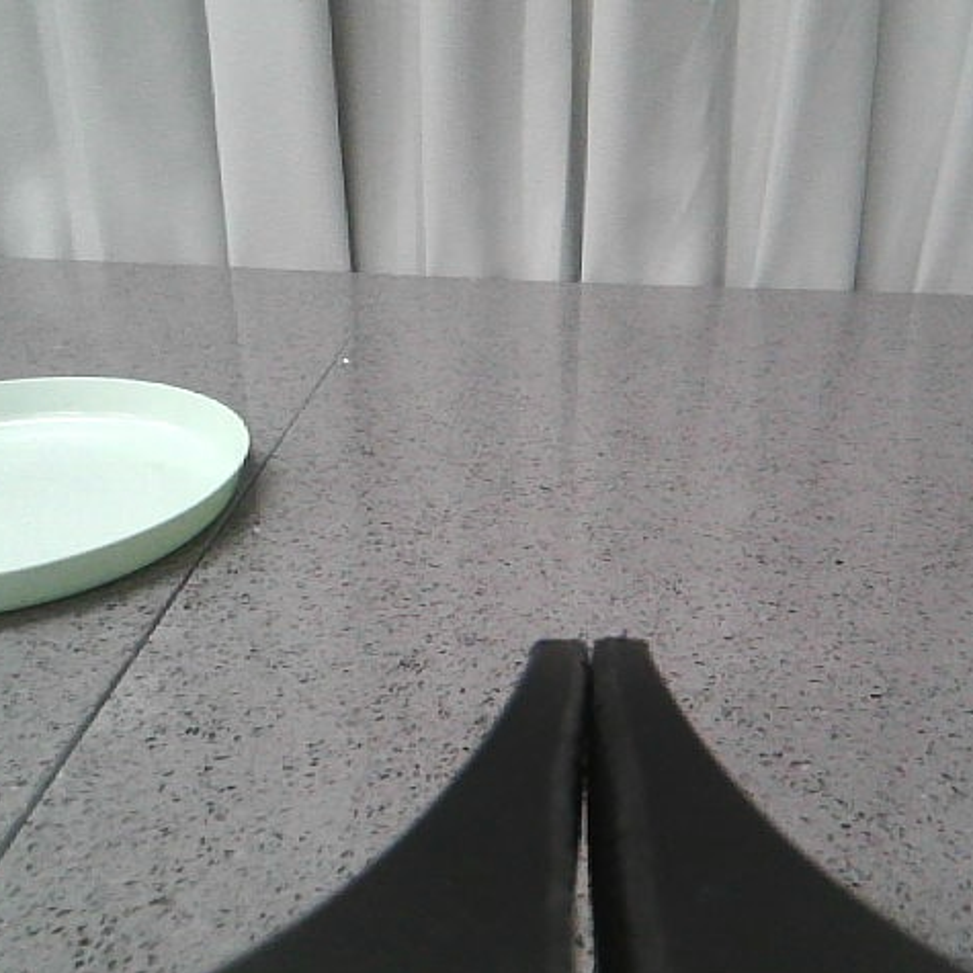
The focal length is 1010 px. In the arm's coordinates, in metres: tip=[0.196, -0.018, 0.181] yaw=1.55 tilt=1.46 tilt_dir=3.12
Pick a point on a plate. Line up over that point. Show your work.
Plate: at (52, 494)
Where the gripper would land: below the picture
Gap right in the picture ~ -0.202 m
Gap up in the picture ~ 0.253 m
Picture right, in the arm's axes = (cos(yaw), sin(yaw)) = (cos(1.55), sin(1.55)) = (0.021, 1.000)
Picture up, in the arm's axes = (-sin(yaw), cos(yaw)) = (-1.000, 0.021)
Move = gap right * picture right + gap up * picture up = -0.202 * (0.021, 1.000) + 0.253 * (-1.000, 0.021) = (-0.257, -0.197) m
Target = tip + move = (0.196, -0.018) + (-0.257, -0.197) = (-0.061, -0.215) m
Distance to move = sqrt((-0.257)**2 + (-0.197)**2) = 0.324 m
Lined up to begin with (within 0.02 m)? 0.324 >= 0.02, so no
